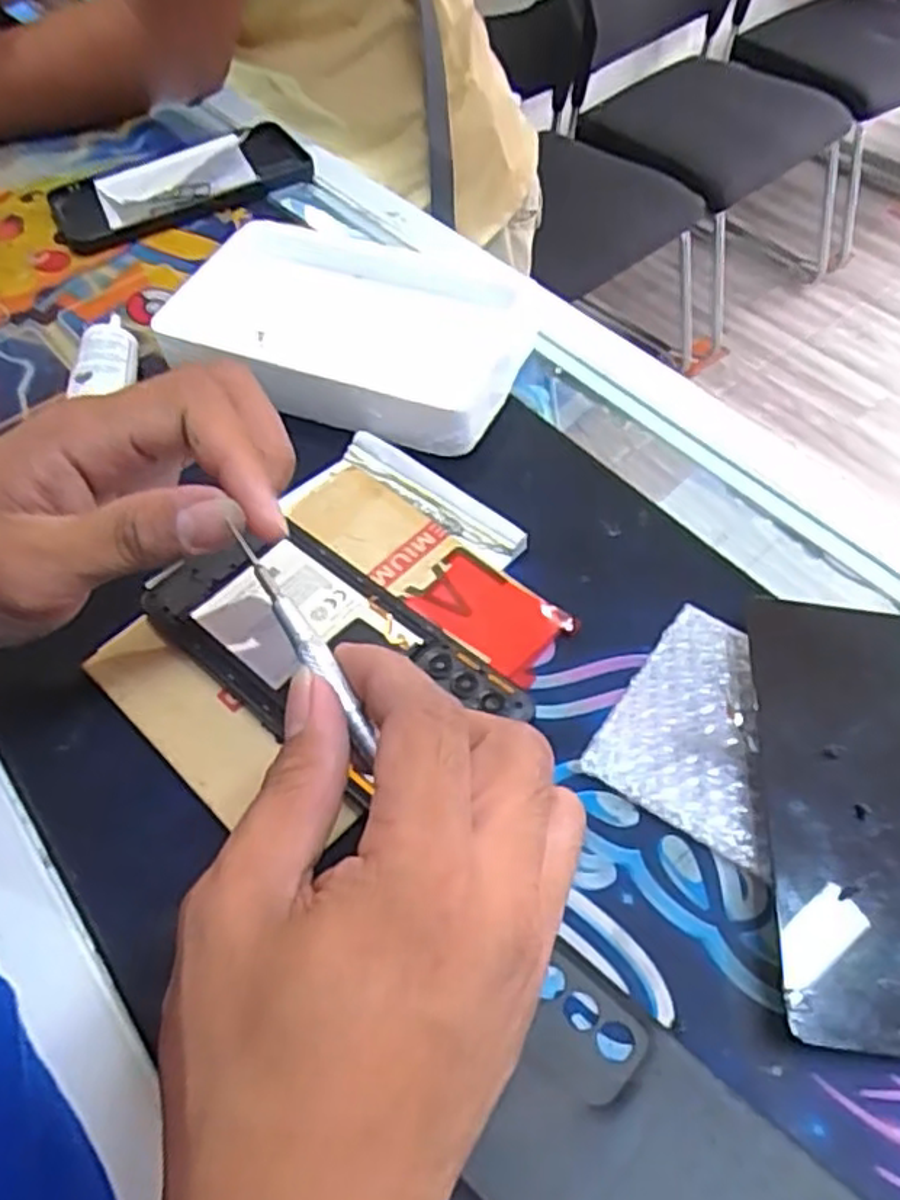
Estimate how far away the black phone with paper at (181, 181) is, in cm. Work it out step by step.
Endpoints: (56, 229), (307, 151)
Real size ~ 18.4 cm
Apparent size = sqrt((307 - 56)**2 + (229 - 151)**2) = 263 px
Focal length ~ 850 px
Depth = focal length * real size / apparent size = 850 * 18.4 / 263 = 59.5 cm
